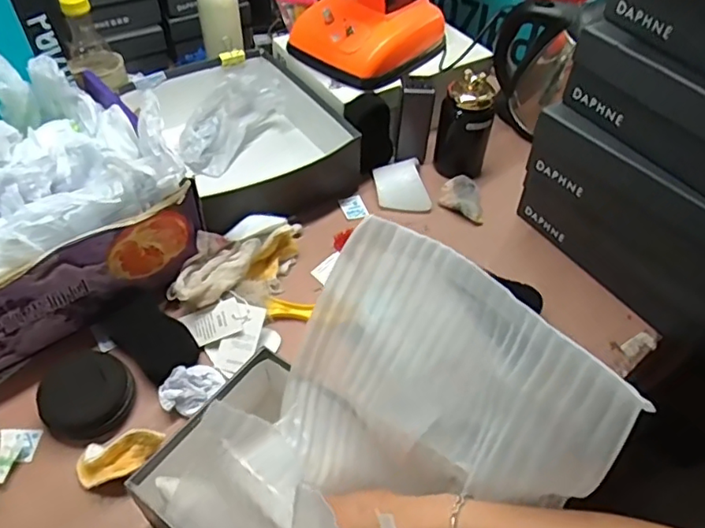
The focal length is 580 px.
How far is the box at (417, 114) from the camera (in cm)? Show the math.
Edges: (406, 75), (398, 161)
Physical size ≈ 13.1 cm
Size in the image = sqrt((406 - 398)^2 + (161 - 75)^2) = 86 px
Depth = focal length * physical size / size in the image = 580 * 13.1 / 86 = 88.3 cm
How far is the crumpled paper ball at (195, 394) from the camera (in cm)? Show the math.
Edges: (165, 411), (211, 366)
Physical size ≈ 6.9 cm
Size in the image = sqrt((211 - 165)^2 + (411 - 366)^2) = 64 px
Depth = focal length * physical size / size in the image = 580 * 6.9 / 64 = 62.5 cm
